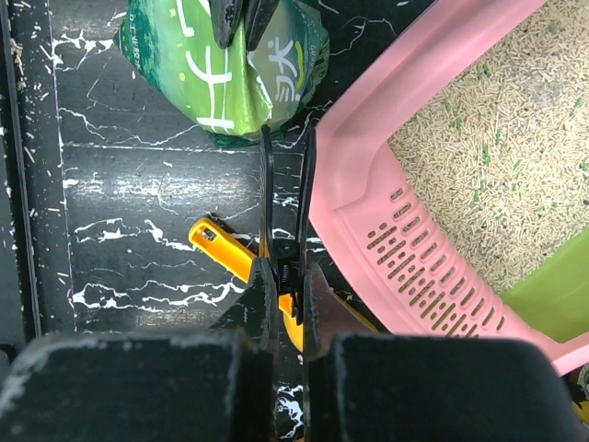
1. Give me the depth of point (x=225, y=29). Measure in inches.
About 5 in
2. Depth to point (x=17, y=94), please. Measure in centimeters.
About 31 cm
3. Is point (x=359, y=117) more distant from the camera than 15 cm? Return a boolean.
True
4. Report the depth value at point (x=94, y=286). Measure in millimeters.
About 328 mm
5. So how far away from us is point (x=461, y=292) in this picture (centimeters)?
About 26 cm
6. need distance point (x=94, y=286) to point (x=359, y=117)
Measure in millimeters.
About 277 mm
